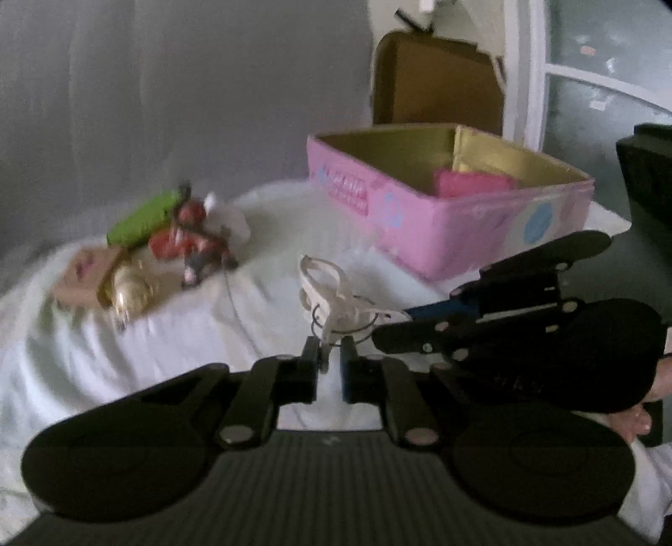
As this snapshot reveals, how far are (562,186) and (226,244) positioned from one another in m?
0.337

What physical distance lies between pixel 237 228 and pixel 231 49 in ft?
0.904

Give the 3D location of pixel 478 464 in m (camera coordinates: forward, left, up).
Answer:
(0.047, -0.029, -0.036)

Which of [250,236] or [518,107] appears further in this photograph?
[518,107]

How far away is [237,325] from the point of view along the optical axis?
0.687 feet

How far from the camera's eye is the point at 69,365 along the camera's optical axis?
0.167 meters

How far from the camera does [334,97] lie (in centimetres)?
43.8

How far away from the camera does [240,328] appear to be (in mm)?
207

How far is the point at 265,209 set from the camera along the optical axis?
371 millimetres

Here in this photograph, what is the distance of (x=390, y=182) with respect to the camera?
0.242 meters

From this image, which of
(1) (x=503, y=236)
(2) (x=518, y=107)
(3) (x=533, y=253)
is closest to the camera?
(3) (x=533, y=253)

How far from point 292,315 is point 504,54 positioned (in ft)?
2.442

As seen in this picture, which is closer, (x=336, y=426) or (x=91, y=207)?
(x=336, y=426)

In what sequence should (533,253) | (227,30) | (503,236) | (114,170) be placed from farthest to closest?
(114,170)
(227,30)
(503,236)
(533,253)

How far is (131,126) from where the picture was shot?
0.340 m

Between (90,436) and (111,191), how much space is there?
1.461 feet

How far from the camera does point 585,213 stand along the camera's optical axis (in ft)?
0.984

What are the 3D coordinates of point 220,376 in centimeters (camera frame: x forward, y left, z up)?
(8.9, 3.3, -3.1)

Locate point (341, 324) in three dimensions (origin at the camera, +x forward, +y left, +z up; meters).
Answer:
(0.171, -0.007, -0.027)

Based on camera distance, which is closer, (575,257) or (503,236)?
(575,257)

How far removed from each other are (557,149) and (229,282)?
0.701m

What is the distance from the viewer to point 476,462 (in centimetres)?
4.8

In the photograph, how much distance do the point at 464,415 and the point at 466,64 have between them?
0.642m
